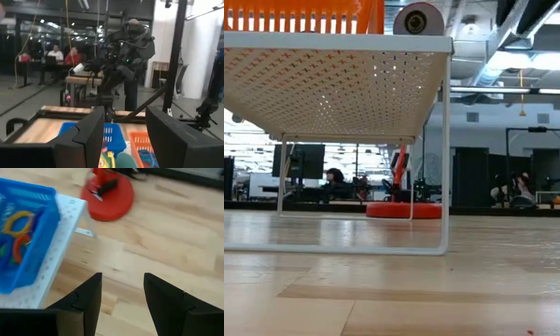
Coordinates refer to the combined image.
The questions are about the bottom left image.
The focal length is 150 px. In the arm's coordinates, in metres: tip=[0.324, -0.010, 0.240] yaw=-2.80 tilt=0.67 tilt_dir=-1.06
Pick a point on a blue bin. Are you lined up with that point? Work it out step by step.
Blue bin: pixel (6, 238)
Going straight down, the gripper lands at: (127, 292)
Error right in the image ≈ -0.199 m
Error up in the image ≈ 0.082 m
Image right, in the arm's axes = (cos(yaw), sin(yaw)) = (cos(-2.80), sin(-2.80)) = (-0.942, -0.335)
Image up, in the arm's axes = (-sin(yaw), cos(yaw)) = (0.335, -0.942)
Move = error right × image right + error up × image up = -0.199 × (-0.942, -0.335) + 0.082 × (0.335, -0.942) = (0.215, -0.011) m
Target = tip + move = (0.324, -0.010) + (0.215, -0.011) = (0.539, -0.021) m
Distance to move = √(0.215² + (-0.011)²) = 0.215 m
Lined up (within 0.02 m)? 0.215 ≥ 0.02, so no
